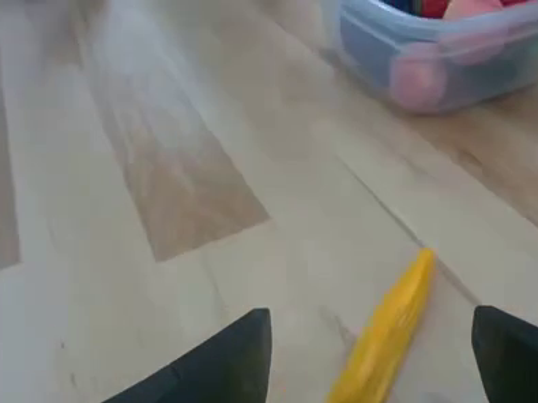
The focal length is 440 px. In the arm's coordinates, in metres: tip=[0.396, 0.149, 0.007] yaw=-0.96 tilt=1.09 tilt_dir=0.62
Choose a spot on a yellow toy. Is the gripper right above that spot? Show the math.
Yellow toy: at (361, 388)
Going straight down, the gripper lands at: (370, 358)
Error right in the picture ≈ -0.002 m
Error up in the picture ≈ -0.008 m
Picture right, in the arm's axes = (cos(yaw), sin(yaw)) = (cos(-0.96), sin(-0.96)) = (0.574, -0.819)
Picture up, in the arm's axes = (-sin(yaw), cos(yaw)) = (0.819, 0.574)
Move = error right × picture right + error up × picture up = -0.002 × (0.574, -0.819) + (-0.008) × (0.819, 0.574) = (-0.008, -0.003) m
Goal = tip + move = (0.396, 0.149) + (-0.008, -0.003) = (0.388, 0.146) m
Length of the move = √((-0.008)² + (-0.003)²) = 0.009 m
Lined up (within 0.02 m)? 0.009 < 0.02, so yes
